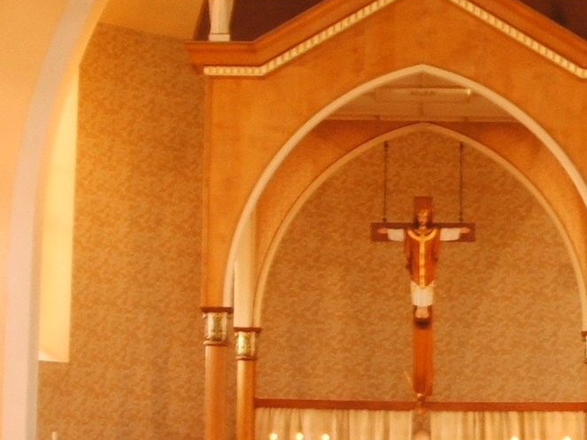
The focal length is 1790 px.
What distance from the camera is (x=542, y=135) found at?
48.7ft

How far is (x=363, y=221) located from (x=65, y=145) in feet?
12.5

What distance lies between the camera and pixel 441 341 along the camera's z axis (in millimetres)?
19816

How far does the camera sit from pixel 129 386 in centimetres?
1843

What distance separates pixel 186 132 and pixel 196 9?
1.30m

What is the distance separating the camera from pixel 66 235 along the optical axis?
58.7ft

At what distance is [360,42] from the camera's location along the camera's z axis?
1495cm

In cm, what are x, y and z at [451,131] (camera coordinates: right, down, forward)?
(154, -87, 1753)

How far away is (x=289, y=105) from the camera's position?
14888 millimetres

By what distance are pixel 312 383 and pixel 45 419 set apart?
11.6ft

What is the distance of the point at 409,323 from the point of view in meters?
19.8

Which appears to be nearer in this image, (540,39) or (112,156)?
(540,39)

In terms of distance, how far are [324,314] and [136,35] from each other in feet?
12.2

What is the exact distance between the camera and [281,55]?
48.8 feet

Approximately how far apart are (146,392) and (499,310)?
13.3 ft

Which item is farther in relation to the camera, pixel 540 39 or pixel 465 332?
pixel 465 332

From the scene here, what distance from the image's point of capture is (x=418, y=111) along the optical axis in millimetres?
17279

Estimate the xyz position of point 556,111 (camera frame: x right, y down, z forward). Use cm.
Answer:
(219, -90, 1484)

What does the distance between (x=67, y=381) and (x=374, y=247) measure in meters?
4.07

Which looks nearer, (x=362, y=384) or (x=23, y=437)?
(x=23, y=437)

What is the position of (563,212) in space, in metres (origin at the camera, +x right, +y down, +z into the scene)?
(2.63, -0.08, 17.36)
